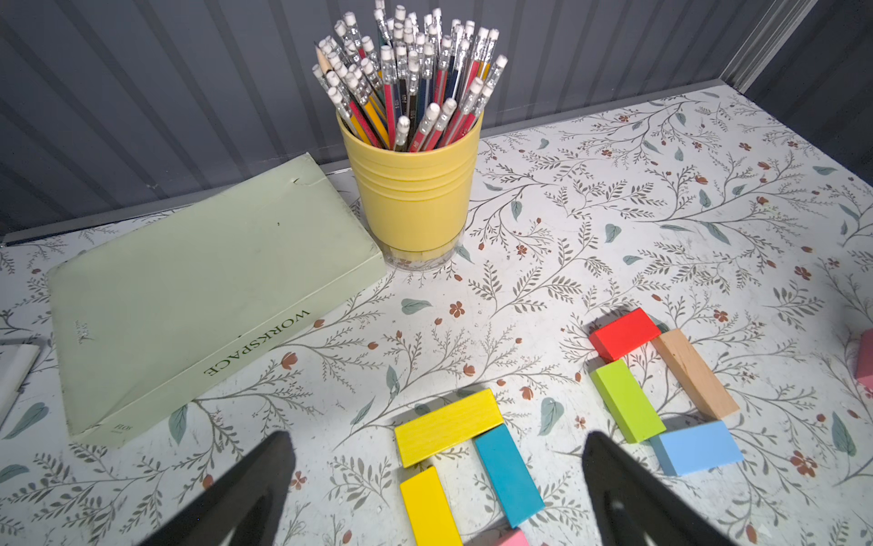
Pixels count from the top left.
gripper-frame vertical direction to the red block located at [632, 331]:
down
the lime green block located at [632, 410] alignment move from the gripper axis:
right by 16.9 centimeters, down by 13.1 centimeters
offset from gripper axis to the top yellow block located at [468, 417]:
right by 2.8 centimeters, down by 13.3 centimeters
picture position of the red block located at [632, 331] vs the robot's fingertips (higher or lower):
higher
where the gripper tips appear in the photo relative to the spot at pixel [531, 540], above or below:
above
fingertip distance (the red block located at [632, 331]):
27.9 centimeters
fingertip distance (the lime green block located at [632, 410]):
24.6 centimeters
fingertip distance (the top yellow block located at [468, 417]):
17.9 centimeters
